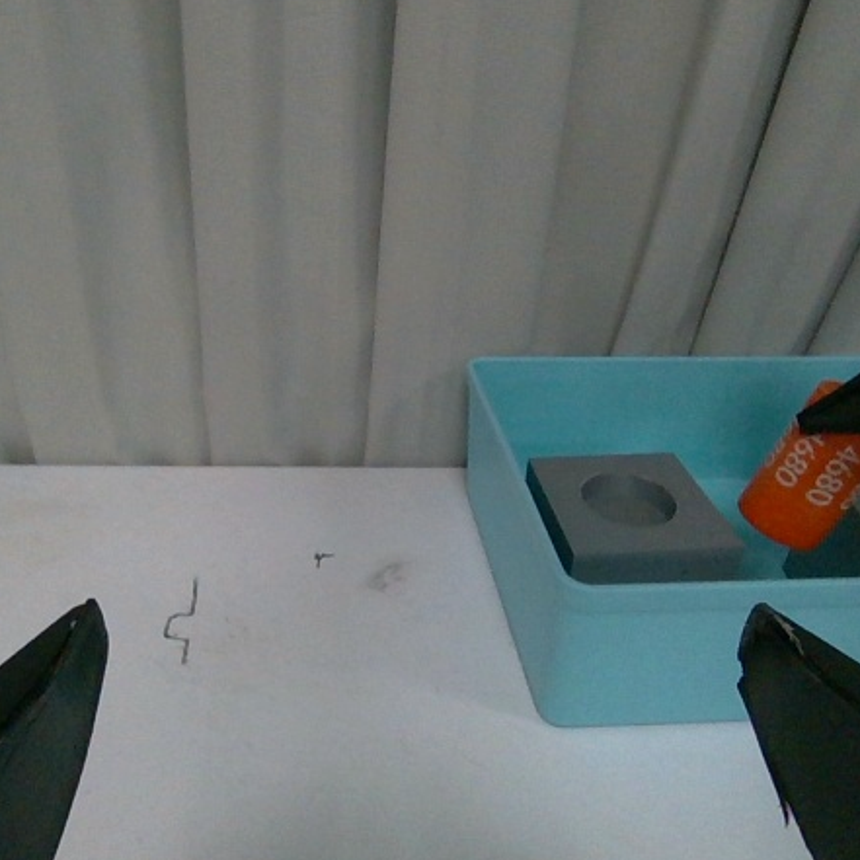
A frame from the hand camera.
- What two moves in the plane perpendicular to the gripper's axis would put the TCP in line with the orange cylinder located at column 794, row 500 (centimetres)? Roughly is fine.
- 23 centimetres right, then 15 centimetres down
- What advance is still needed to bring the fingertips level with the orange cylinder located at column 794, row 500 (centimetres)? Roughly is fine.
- roughly 25 centimetres
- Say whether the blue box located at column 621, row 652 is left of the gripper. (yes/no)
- no
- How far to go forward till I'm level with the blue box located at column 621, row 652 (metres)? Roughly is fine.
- roughly 0.19 metres
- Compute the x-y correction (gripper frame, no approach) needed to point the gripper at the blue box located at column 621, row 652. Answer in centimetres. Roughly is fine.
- 12 centimetres right, then 19 centimetres down
